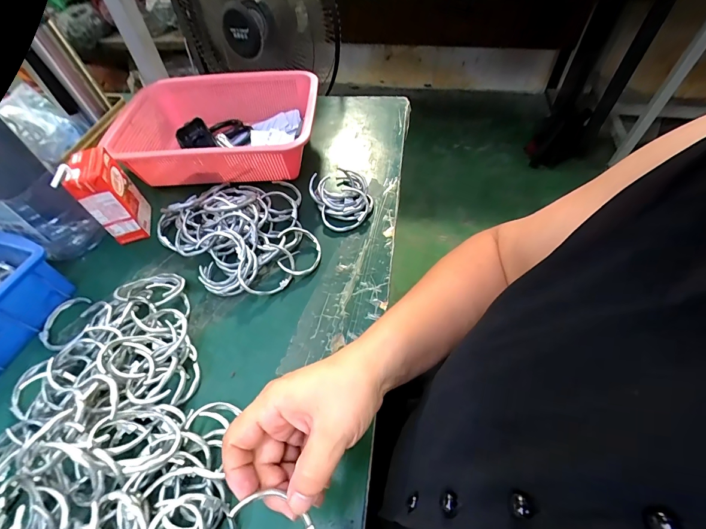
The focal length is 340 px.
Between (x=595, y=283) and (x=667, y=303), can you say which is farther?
(x=595, y=283)

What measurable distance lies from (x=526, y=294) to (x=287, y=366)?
236mm

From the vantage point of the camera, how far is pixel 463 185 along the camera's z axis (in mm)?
1567

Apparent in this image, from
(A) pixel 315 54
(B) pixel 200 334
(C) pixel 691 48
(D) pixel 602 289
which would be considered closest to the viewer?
(D) pixel 602 289

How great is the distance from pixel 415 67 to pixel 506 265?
6.502 feet

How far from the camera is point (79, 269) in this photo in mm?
448

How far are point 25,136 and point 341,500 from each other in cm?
66.6

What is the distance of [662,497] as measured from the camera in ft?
0.412

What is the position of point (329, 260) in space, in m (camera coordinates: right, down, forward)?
(-0.031, -0.006, 0.431)

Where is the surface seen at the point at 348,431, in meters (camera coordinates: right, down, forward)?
(-0.003, 0.103, 0.209)

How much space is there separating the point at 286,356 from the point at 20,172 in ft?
1.276

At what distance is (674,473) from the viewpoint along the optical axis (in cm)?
12.7

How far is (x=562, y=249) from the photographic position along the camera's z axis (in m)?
0.215

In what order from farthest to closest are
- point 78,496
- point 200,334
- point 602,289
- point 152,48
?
point 152,48, point 200,334, point 78,496, point 602,289

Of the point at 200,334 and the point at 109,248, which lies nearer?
the point at 200,334

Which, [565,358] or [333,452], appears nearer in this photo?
[565,358]

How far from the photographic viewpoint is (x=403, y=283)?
129.0cm

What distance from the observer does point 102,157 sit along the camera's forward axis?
416 mm

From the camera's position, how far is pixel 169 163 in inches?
18.88

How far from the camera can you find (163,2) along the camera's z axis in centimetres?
133.5

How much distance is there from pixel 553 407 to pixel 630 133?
2023 mm

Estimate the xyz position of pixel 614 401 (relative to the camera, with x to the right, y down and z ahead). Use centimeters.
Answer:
(11.4, 6.0, 14.9)

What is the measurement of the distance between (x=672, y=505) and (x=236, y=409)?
30.8 centimetres
